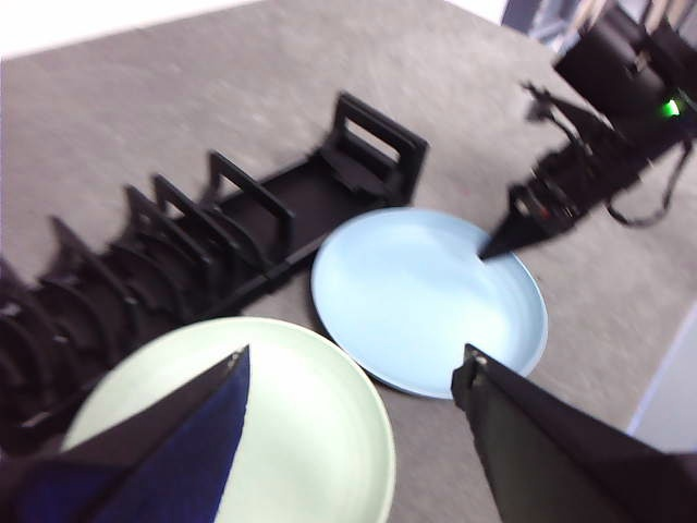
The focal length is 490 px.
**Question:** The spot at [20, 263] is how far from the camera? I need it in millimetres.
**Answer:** around 419mm

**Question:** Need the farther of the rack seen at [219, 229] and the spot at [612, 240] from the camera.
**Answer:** the spot at [612, 240]

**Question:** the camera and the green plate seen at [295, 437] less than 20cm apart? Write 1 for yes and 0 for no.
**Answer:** 0

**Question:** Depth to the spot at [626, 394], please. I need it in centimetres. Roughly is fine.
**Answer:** around 41cm

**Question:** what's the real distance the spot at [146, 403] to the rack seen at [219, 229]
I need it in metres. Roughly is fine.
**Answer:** around 0.13m

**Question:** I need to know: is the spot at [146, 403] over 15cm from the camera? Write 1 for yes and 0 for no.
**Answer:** 1

